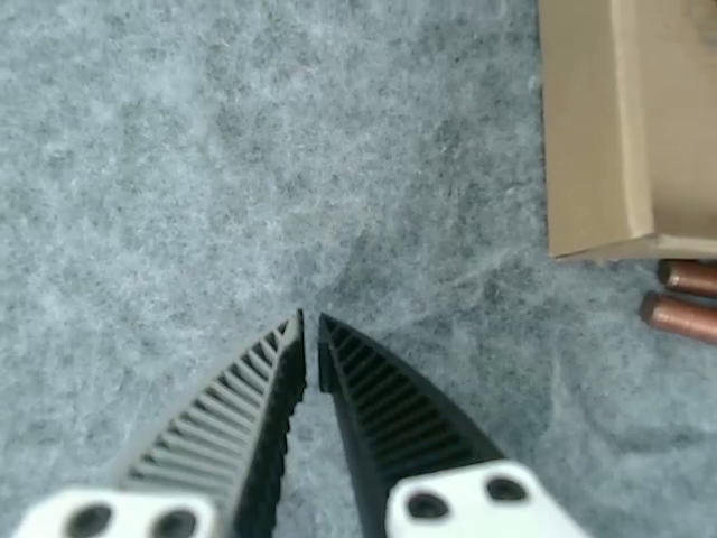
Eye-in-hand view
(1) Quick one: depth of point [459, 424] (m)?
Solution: 0.089 meters
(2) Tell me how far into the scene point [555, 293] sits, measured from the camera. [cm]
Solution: 15.3 centimeters
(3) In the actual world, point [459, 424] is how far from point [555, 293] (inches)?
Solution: 3.1 inches
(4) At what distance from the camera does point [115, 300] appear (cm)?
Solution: 14.6 centimeters
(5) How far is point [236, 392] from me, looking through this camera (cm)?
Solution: 10.1 centimeters
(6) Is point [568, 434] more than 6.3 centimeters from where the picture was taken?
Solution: yep
